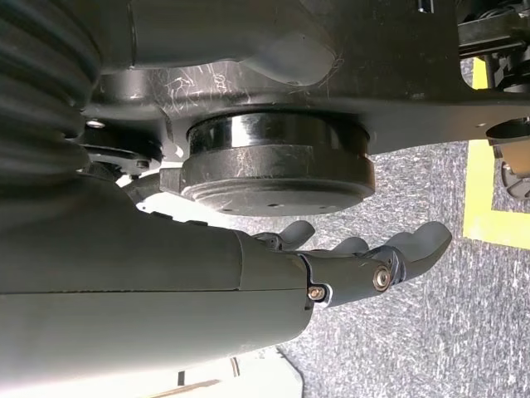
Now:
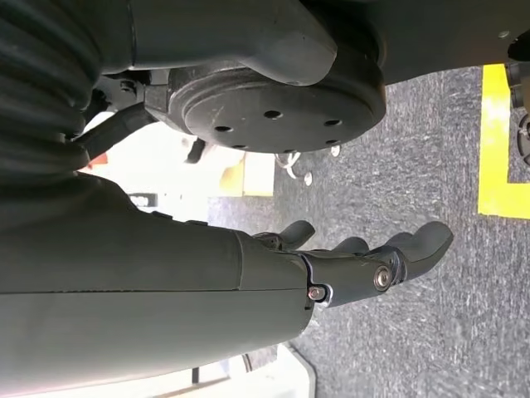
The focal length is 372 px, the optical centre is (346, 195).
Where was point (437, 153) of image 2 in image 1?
[426, 175]
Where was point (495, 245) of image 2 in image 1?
[478, 268]
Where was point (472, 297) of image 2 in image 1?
[455, 316]
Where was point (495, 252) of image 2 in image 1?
[478, 274]
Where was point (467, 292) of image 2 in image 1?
[450, 310]
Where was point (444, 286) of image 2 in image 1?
[429, 303]
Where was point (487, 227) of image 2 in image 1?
[471, 250]
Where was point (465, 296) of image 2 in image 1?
[449, 314]
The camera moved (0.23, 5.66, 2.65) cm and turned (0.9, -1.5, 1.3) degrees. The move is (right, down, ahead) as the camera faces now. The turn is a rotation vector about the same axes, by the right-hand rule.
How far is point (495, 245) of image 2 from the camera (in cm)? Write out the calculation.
In image 1: (478, 268)
Lens distortion: small
With the camera's turn undone = (478, 268) rotated by (-0.9, 1.5, -1.3) degrees = (491, 272)
Parallax in y = 272 - 245 = 27 px
Pixels from centre = 272 - 195 = 77 px
Depth = (focal length * move down - pixels from centre * move ahead) / parallax = (372 * 5.66 - 77 * 2.65) / 27 = (2105.52 - 204.05) / 27 = 1901.47 / 27 = 70.4 cm
